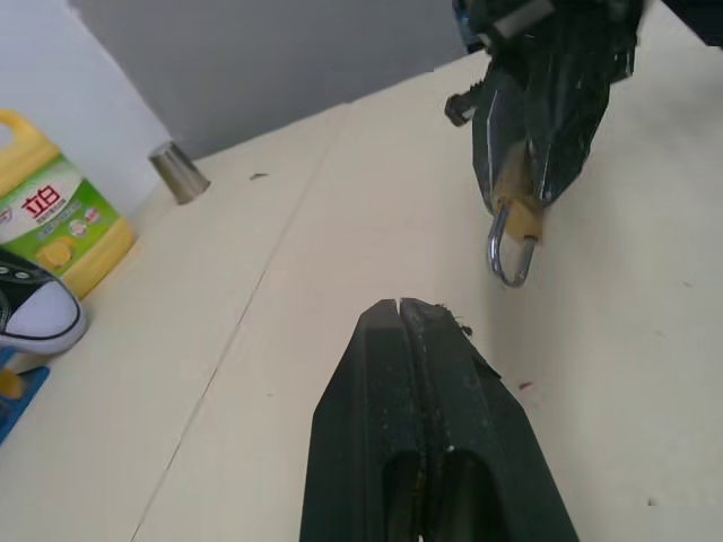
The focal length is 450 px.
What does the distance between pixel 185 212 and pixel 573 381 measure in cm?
53.8

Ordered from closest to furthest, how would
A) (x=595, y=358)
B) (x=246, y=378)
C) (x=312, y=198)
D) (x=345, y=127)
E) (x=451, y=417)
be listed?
(x=451, y=417) → (x=595, y=358) → (x=246, y=378) → (x=312, y=198) → (x=345, y=127)

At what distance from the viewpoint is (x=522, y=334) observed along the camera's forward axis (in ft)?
0.739

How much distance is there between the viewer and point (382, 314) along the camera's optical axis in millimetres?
85

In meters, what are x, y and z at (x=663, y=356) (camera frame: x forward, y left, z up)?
(0.188, -0.129, -0.036)

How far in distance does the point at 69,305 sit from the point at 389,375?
49.2 centimetres

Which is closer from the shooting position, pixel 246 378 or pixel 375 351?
pixel 375 351

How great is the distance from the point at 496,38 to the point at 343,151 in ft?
1.220

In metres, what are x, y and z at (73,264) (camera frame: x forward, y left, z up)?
(0.509, 0.333, 0.009)

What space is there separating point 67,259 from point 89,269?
0.028 meters

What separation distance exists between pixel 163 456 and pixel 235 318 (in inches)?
4.45

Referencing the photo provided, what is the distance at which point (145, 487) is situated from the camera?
0.263 m

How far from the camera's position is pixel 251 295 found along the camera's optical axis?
0.368 metres

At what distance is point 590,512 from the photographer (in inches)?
6.35

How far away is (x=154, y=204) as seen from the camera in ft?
2.266

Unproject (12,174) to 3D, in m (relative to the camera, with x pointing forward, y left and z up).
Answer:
(0.455, 0.361, 0.102)

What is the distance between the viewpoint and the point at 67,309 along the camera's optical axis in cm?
44.8

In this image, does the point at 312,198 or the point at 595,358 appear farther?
the point at 312,198

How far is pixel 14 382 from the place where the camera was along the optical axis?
417 millimetres

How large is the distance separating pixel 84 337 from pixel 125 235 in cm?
15.9

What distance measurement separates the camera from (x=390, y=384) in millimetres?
66

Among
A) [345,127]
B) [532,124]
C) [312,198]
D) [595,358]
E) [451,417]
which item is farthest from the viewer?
[345,127]

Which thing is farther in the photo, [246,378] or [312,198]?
[312,198]
